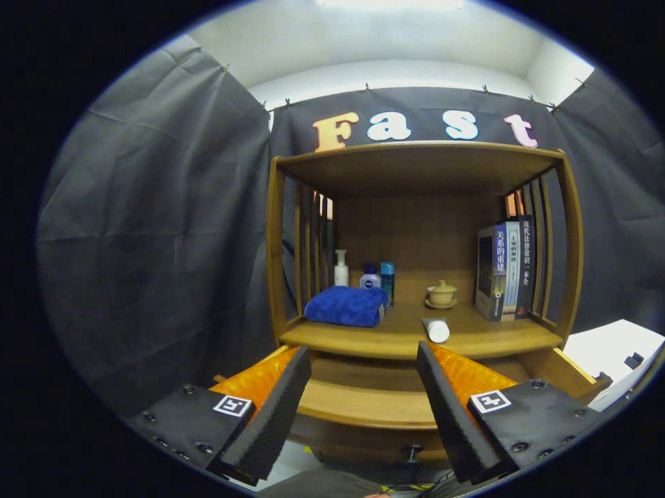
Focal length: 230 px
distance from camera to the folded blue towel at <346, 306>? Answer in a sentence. Measured from the camera, the folded blue towel at <346, 306> is 49.7 centimetres away.
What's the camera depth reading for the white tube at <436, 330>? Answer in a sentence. The white tube at <436, 330> sits 35.2 centimetres from the camera.
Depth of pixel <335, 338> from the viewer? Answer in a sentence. From the viewpoint of this photo, pixel <335, 338> is 41.6 centimetres away.
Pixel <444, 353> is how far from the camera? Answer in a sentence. Pixel <444, 353> appears at a camera distance of 11.6 centimetres.
